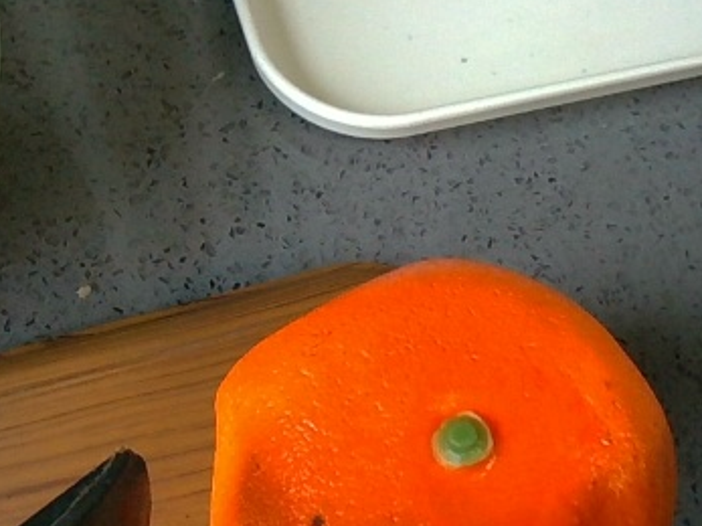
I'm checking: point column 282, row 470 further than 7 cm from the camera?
Yes.
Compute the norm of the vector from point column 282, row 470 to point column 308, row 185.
Roughly 10.8 cm.
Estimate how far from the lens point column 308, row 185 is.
Roughly 20.1 cm.
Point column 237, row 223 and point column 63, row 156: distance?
Roughly 4.5 cm.
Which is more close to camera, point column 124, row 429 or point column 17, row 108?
Point column 124, row 429.
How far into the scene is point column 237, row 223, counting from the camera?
Roughly 19.5 cm.
